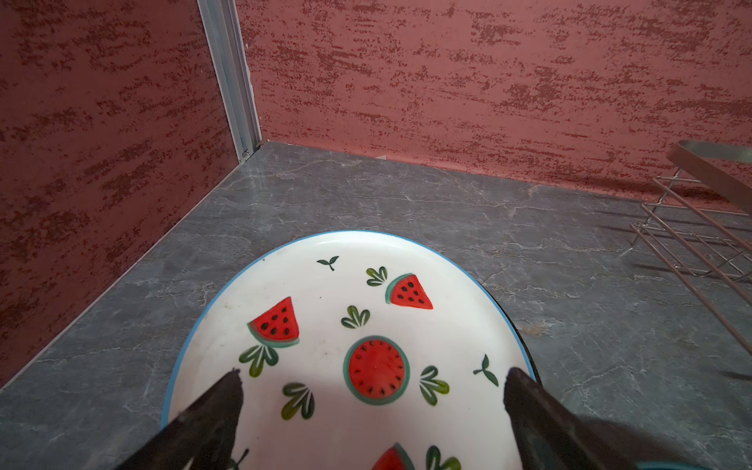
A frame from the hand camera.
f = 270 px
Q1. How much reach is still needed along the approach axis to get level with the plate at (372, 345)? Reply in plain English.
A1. 2.6 inches from the fingertips.

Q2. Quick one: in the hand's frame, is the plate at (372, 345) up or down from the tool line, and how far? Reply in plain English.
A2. You'd move 2.1 inches down.

